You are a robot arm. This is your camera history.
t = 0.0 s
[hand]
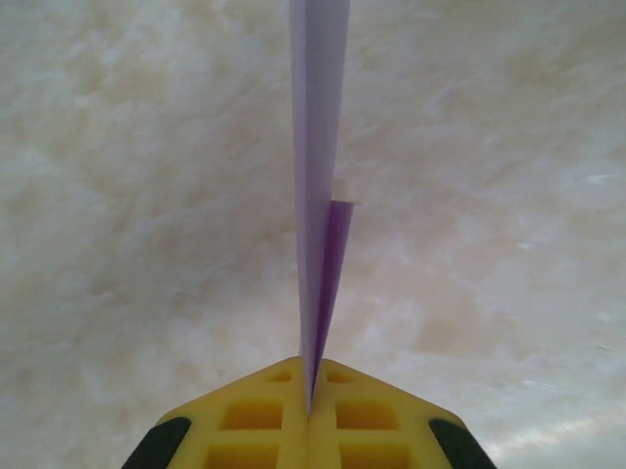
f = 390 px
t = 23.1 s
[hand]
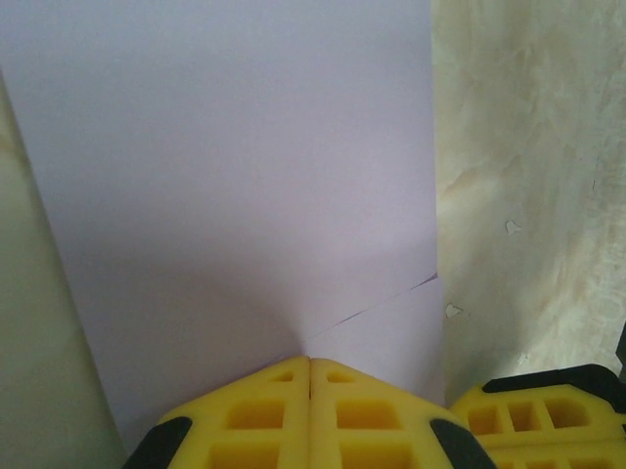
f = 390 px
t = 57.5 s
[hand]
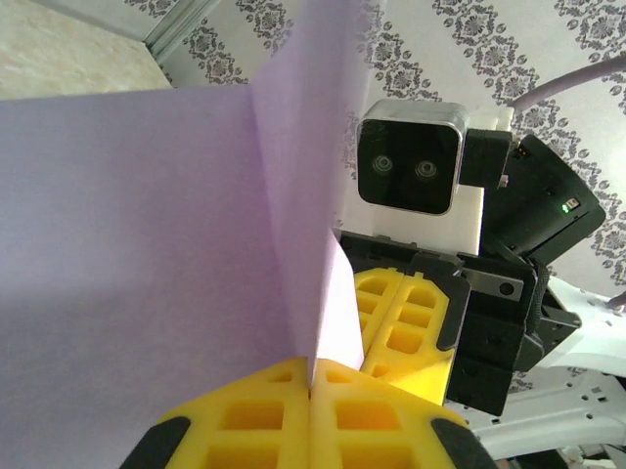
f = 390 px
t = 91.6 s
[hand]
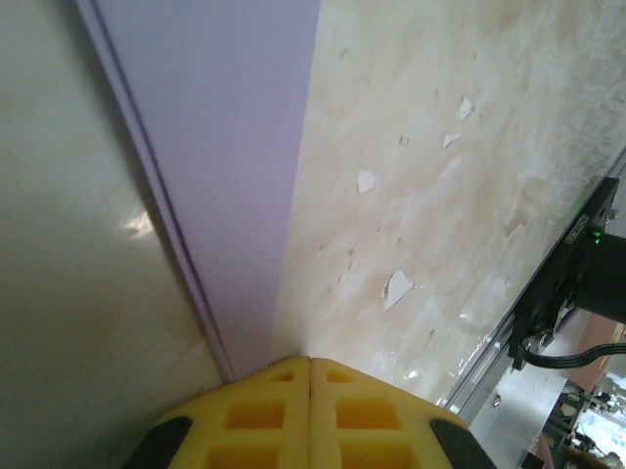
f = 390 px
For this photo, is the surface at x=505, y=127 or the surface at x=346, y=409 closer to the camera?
The surface at x=346, y=409

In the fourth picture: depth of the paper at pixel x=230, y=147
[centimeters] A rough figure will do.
6cm

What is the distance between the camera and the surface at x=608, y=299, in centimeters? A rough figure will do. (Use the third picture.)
32cm

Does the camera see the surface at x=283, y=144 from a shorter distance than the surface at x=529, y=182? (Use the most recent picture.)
Yes

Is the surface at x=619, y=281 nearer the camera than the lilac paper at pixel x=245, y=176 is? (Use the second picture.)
No

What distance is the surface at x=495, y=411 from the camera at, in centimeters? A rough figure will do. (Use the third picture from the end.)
13cm

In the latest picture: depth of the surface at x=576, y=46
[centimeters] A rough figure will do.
17cm

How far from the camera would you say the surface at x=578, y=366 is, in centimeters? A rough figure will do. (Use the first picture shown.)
22cm

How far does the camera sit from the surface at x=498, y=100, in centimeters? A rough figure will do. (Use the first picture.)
24cm

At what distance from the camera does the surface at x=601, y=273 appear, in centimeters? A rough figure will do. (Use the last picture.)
27cm

